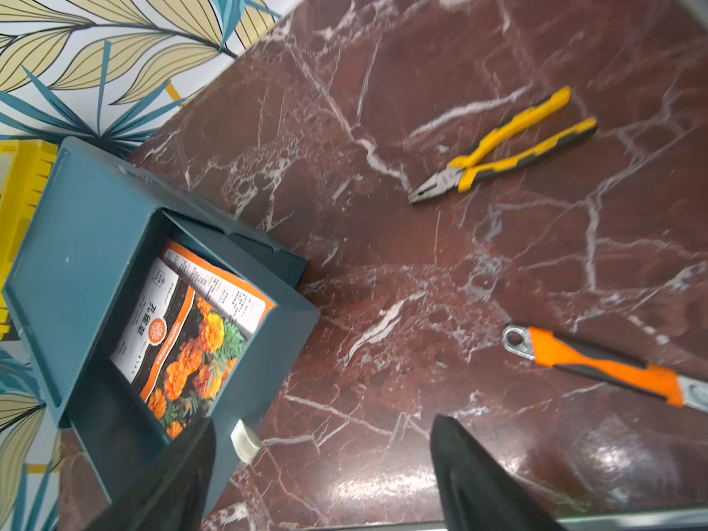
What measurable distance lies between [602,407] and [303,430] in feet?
0.989

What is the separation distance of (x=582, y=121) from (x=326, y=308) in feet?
1.072

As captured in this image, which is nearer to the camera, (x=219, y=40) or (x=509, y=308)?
(x=509, y=308)

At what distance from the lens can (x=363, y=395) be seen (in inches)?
13.99

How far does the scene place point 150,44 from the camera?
49.9 centimetres

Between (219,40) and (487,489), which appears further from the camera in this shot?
(219,40)

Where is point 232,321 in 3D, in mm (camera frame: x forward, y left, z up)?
(244, 104, -45)

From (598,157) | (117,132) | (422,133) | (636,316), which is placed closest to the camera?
(636,316)

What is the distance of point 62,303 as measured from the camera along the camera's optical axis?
0.243 meters

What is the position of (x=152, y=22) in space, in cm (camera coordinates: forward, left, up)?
(47.4, 34.9, 39.3)

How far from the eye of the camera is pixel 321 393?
375 mm

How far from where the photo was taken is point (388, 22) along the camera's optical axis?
1.388 feet

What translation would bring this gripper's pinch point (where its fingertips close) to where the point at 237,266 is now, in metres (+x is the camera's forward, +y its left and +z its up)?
(0.102, 0.070, 0.049)

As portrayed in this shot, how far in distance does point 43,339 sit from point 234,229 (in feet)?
0.649

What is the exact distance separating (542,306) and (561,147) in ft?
0.479

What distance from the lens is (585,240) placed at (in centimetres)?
30.4

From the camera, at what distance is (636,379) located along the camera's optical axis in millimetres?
265

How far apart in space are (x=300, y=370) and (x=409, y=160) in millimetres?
287

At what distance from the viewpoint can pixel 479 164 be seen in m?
0.343

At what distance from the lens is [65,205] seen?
27.0cm

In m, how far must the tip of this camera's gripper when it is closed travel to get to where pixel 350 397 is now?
0.282

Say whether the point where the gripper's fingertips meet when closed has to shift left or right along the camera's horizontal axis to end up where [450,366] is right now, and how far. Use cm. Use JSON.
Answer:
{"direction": "right", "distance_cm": 10.9}

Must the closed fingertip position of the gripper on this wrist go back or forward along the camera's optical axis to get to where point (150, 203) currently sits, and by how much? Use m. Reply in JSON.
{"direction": "forward", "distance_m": 0.114}

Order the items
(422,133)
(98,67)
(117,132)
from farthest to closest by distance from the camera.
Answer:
1. (117,132)
2. (98,67)
3. (422,133)

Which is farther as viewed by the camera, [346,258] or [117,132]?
[117,132]

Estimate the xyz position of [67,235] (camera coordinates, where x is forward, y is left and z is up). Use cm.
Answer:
(26.0, 28.0, 2.7)

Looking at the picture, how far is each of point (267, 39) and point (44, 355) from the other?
54.7 centimetres
